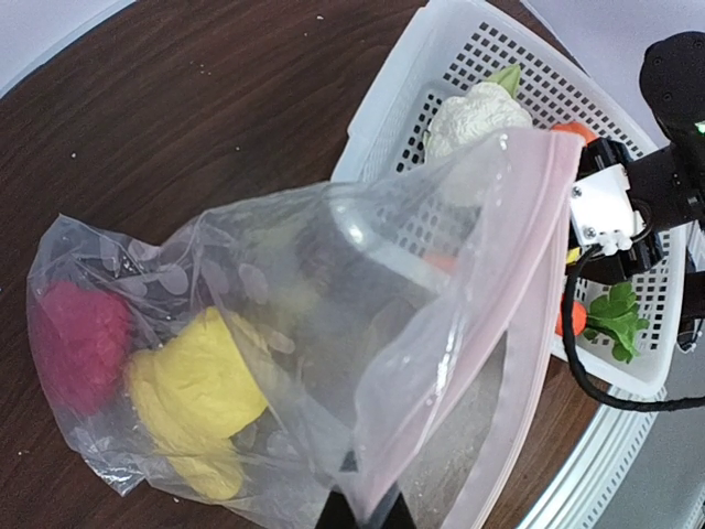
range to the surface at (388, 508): 6.5 cm
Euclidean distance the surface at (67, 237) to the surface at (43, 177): 6.9 cm
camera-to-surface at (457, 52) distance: 30.6 cm
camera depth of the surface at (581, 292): 36.0 cm
